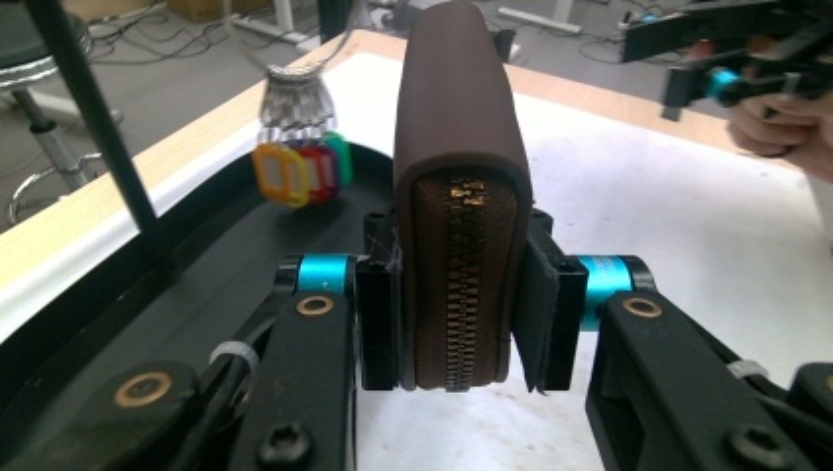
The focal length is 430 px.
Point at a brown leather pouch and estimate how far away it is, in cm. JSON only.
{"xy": [460, 171], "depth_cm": 7.6}
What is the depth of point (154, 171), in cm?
36.7
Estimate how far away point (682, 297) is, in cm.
29.3
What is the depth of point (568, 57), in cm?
226.6
